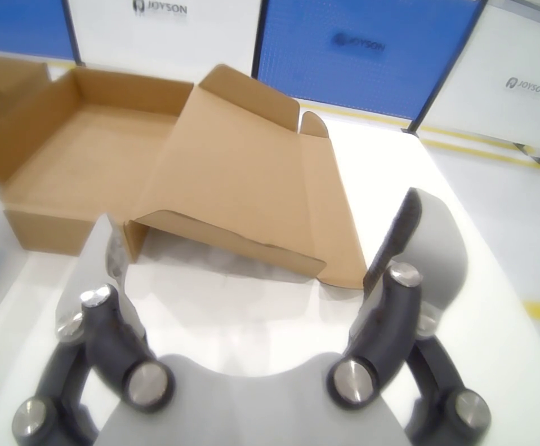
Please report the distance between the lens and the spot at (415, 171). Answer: Depth: 511 millimetres.
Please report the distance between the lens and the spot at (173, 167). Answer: Depth: 302 millimetres.
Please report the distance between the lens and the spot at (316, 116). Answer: Depth: 514 millimetres.
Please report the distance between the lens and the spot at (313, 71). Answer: Depth: 2131 millimetres.
